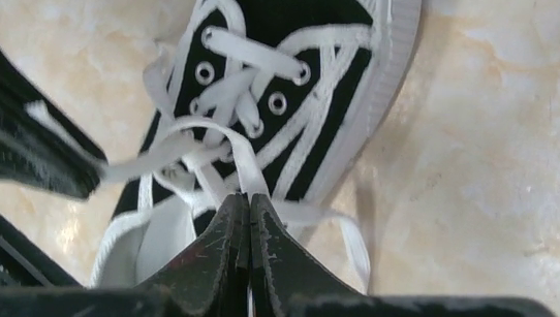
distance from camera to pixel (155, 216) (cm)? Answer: Close to 19.1 cm.
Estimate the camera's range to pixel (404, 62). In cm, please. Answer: Depth: 19.2 cm.
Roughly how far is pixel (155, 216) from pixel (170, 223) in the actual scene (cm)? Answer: That's roughly 1.0 cm.
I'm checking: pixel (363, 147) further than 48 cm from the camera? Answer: Nope.
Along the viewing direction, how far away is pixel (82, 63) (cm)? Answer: Its depth is about 28.7 cm.
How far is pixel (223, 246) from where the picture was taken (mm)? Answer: 96 mm, roughly.
